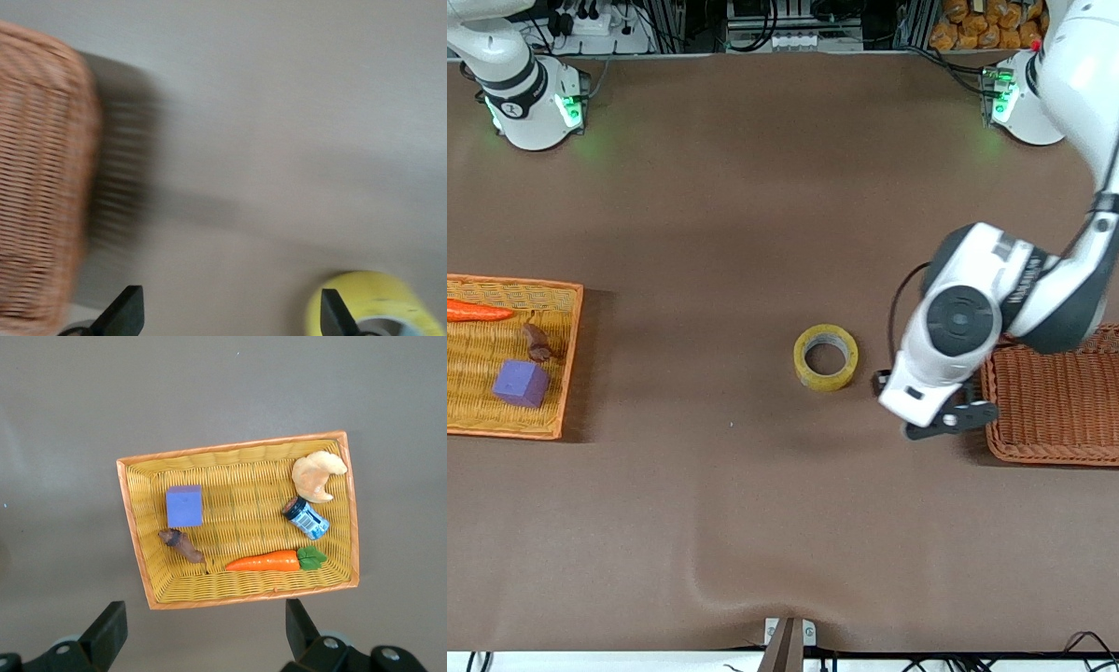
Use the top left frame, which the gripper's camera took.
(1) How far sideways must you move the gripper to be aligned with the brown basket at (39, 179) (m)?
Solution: I'd say 0.178 m to the left.
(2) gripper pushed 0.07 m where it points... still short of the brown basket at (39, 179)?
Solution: yes
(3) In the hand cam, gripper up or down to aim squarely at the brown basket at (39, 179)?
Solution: I'd say up.
